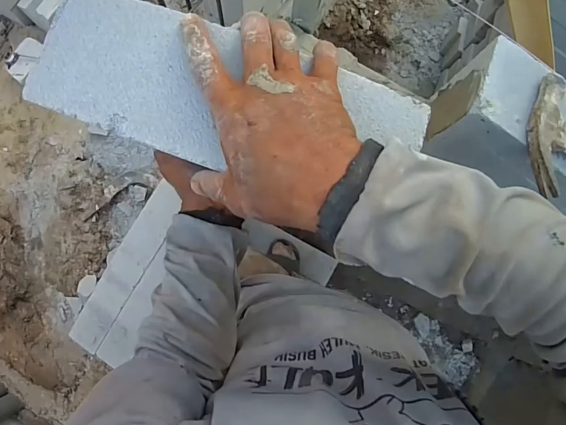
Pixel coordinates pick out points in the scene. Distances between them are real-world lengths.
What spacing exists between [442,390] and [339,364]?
0.090m

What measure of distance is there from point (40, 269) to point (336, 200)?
1.648 meters

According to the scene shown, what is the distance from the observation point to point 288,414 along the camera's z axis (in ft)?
0.786

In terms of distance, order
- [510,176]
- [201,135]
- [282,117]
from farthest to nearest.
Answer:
1. [510,176]
2. [201,135]
3. [282,117]

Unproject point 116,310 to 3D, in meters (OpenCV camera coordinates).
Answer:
(-0.454, 0.280, 1.045)

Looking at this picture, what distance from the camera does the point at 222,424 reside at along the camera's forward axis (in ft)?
0.748

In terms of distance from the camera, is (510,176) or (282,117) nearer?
(282,117)

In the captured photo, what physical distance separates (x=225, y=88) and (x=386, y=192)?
0.382ft

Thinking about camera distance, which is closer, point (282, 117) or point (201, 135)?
point (282, 117)

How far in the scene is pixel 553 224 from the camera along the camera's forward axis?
197mm

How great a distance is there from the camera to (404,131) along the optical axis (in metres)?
0.289

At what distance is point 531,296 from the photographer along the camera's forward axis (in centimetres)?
19.1

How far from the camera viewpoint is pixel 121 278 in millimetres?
1066

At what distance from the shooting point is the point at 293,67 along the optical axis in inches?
9.72

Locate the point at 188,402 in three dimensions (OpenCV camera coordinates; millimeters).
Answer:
(-74, 154, 299)

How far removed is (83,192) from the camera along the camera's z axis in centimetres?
147.8

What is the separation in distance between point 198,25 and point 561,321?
290 millimetres

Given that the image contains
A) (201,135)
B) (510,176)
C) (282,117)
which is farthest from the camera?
(510,176)

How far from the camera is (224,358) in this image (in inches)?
15.00

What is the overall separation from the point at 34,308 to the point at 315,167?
5.546 feet

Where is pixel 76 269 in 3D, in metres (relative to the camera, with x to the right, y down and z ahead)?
(-0.798, 0.240, 1.444)

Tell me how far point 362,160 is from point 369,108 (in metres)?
0.086
